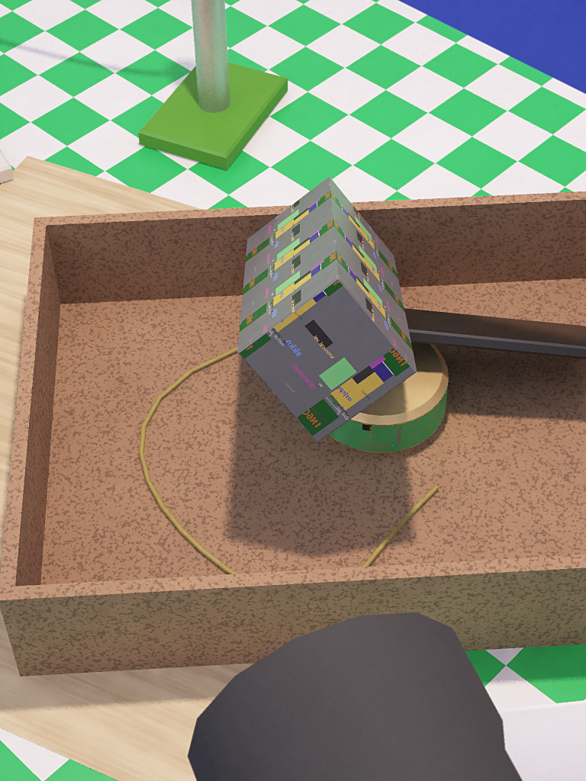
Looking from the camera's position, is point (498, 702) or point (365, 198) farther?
point (365, 198)

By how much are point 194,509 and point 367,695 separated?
0.500 meters

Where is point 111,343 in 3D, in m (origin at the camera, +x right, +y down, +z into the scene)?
(-0.122, -0.032, 0.964)

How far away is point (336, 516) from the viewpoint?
0.864 m

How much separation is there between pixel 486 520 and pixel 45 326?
0.301 metres

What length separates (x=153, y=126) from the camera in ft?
3.617

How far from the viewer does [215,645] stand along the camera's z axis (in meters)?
0.784

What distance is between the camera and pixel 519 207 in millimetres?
949

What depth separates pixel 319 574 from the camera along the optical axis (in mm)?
749

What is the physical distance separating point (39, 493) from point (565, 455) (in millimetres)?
323

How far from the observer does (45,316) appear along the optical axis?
2.989 ft

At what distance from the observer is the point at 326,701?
37.4cm

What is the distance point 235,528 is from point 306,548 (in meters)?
0.045

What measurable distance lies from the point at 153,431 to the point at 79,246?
0.138 m

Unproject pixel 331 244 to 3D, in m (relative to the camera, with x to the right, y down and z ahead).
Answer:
(0.022, -0.082, 0.807)

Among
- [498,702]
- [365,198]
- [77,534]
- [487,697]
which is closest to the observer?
[487,697]

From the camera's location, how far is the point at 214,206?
1062 millimetres

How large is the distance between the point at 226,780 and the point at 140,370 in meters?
0.582

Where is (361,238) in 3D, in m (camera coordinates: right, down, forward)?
(0.042, -0.094, 0.886)

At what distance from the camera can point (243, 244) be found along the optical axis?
959mm

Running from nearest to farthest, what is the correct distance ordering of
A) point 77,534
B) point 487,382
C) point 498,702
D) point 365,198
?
1. point 498,702
2. point 77,534
3. point 487,382
4. point 365,198

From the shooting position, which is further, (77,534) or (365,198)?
(365,198)

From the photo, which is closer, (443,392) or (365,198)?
(443,392)
